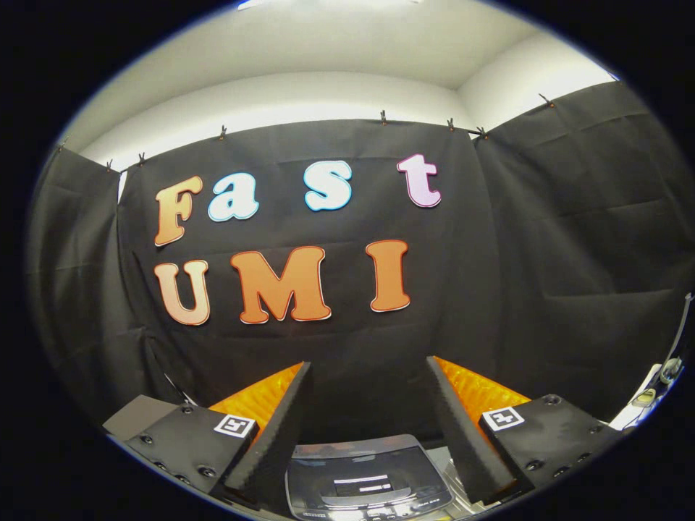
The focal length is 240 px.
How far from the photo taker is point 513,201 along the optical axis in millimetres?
1024

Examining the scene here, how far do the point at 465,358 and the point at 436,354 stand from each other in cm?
17.7

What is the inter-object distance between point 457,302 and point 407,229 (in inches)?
17.75

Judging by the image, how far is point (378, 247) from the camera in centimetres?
98.7

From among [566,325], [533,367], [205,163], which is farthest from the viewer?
[205,163]

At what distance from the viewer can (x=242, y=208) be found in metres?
0.977

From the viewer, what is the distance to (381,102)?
1.233 metres

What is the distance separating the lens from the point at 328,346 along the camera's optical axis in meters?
0.917

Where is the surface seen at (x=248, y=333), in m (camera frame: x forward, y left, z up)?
(0.917, 0.431, -0.351)

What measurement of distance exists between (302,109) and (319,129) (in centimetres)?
30.5

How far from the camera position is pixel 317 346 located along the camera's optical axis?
916 millimetres

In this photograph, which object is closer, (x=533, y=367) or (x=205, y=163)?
(x=533, y=367)

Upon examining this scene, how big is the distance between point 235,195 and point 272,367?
899mm

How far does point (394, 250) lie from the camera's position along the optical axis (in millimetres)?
991

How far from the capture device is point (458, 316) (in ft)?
3.235

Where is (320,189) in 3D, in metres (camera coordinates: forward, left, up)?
(1.012, 0.125, 0.364)

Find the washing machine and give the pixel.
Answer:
(366,477)
